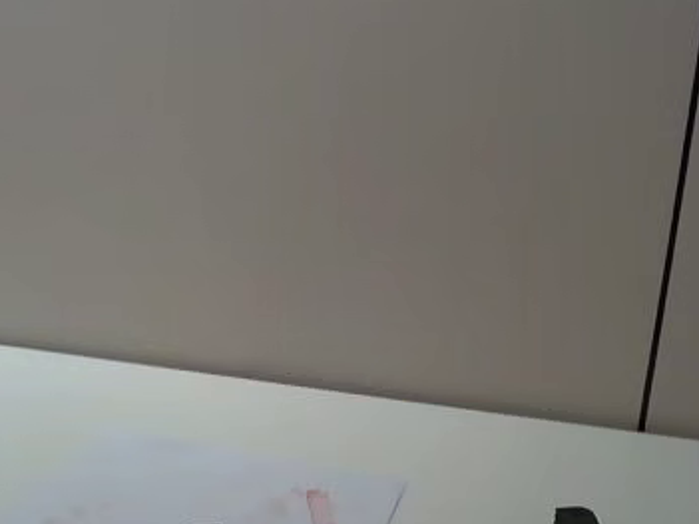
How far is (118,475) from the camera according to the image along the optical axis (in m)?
0.465

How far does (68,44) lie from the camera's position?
1.777 feet

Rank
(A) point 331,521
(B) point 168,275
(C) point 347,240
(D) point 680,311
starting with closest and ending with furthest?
(A) point 331,521 → (D) point 680,311 → (C) point 347,240 → (B) point 168,275

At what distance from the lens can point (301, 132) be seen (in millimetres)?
511

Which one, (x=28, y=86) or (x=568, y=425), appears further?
(x=28, y=86)

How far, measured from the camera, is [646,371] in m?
0.490

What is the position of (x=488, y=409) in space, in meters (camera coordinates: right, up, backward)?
(0.096, -0.102, -0.532)

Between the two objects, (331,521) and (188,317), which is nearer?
(331,521)

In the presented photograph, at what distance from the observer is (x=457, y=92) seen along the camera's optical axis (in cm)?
47.2

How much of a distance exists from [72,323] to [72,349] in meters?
0.022

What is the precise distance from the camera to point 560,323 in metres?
0.498

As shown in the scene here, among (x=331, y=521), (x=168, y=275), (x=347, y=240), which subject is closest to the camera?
(x=331, y=521)

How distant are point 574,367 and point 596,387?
19 mm

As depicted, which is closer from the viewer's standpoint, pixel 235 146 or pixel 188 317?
pixel 235 146

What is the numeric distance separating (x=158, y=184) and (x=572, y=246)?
283 millimetres

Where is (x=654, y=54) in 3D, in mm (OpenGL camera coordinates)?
(165, 112, -432)

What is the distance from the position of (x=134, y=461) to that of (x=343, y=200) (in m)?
0.211

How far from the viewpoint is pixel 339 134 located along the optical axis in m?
0.503

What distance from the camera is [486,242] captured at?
1.626ft

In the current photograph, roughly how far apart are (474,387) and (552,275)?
3.82 inches

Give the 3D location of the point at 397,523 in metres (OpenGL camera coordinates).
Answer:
(0.026, -0.143, -0.417)

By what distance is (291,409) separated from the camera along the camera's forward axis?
531mm

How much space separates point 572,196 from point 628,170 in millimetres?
35
